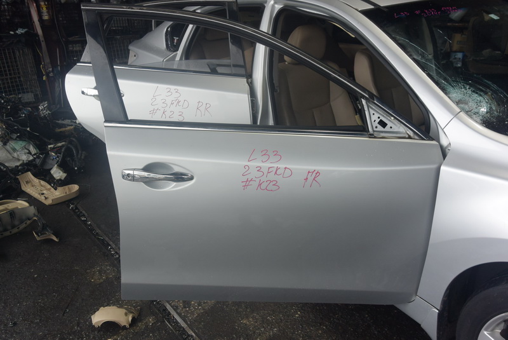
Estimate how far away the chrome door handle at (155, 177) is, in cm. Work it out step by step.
Edge pixels: (122, 175), (193, 176)
Real size ~ 23.5 cm
Apparent size = sqrt((193 - 122)**2 + (176 - 175)**2) = 71 px
Focal length ~ 450 px
Depth = focal length * real size / apparent size = 450 * 23.5 / 71 = 148.9 cm
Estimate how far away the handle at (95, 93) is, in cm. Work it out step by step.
Edge pixels: (81, 92), (123, 92)
Real size ~ 22.5 cm
Apparent size = 123 - 81 = 42 px
Depth = focal length * real size / apparent size = 450 * 22.5 / 42 = 241.1 cm
